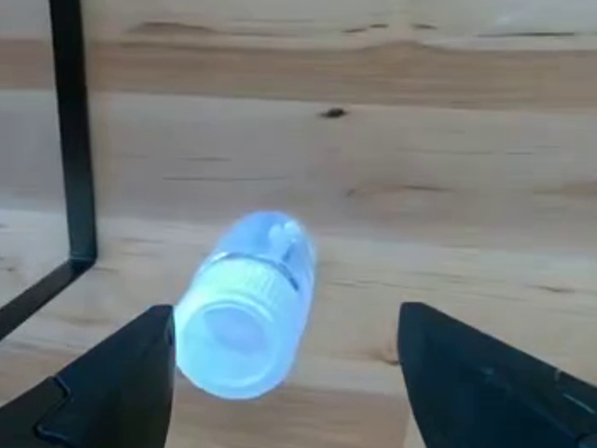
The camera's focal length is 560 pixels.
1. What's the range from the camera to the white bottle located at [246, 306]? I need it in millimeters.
130 mm
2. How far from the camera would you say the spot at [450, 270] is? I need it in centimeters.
19.0 cm
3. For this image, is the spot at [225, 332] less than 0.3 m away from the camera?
yep
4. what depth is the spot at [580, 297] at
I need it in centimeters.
18.5 cm
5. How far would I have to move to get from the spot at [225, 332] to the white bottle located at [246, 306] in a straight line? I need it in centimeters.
0.9 cm
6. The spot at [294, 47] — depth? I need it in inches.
6.9 in
